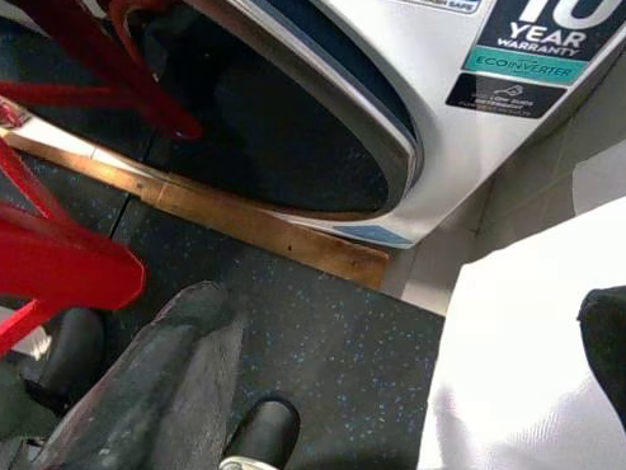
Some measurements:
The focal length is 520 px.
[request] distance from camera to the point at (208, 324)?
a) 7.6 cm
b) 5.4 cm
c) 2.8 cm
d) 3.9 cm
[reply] a) 7.6 cm
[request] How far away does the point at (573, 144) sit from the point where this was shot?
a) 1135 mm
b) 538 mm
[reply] b) 538 mm
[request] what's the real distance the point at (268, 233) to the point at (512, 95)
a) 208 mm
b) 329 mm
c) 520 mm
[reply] c) 520 mm
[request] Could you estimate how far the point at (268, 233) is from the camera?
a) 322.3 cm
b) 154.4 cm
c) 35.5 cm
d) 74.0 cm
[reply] d) 74.0 cm
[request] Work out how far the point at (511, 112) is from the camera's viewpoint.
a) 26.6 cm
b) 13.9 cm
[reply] a) 26.6 cm
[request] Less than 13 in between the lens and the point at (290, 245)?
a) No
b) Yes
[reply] a) No
